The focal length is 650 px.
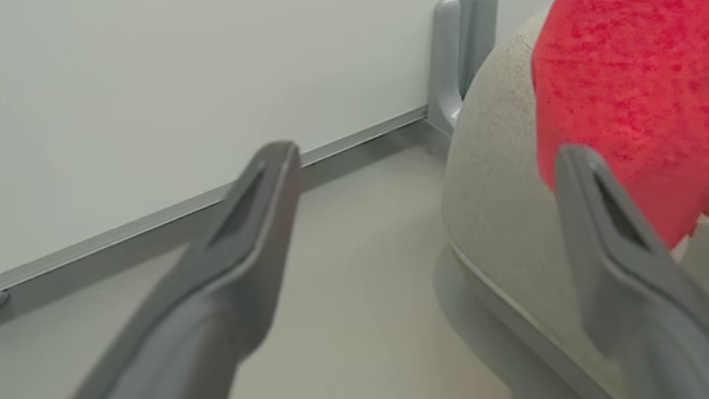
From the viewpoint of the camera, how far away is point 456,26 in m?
0.807

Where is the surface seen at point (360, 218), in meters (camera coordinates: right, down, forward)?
(0.012, 0.021, 0.826)

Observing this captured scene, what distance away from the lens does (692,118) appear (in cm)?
19.2

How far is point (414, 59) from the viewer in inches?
32.48

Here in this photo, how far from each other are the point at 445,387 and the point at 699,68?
0.505m

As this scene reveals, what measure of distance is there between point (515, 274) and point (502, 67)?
0.177 meters

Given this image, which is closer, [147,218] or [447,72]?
[147,218]

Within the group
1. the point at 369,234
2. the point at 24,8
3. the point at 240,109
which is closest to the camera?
the point at 24,8

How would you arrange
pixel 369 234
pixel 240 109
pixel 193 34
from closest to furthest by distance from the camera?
pixel 193 34 < pixel 240 109 < pixel 369 234

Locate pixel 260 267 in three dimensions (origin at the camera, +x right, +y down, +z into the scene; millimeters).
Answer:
(-11, 8, 84)

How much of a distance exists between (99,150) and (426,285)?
37.4 cm

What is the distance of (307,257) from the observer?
2.530 feet

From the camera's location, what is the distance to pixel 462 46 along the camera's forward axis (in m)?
0.851

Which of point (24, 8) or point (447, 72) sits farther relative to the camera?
point (447, 72)

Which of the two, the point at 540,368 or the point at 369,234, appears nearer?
the point at 540,368

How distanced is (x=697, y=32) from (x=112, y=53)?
0.521 metres

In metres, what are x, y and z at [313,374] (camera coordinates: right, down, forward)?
(-0.037, 0.170, 0.656)

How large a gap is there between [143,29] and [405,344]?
40.3 cm

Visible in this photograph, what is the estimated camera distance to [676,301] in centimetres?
7.5

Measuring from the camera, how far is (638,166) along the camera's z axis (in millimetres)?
213

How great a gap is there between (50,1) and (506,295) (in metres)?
0.460

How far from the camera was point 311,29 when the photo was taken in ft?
2.299

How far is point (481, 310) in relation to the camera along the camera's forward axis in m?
0.713
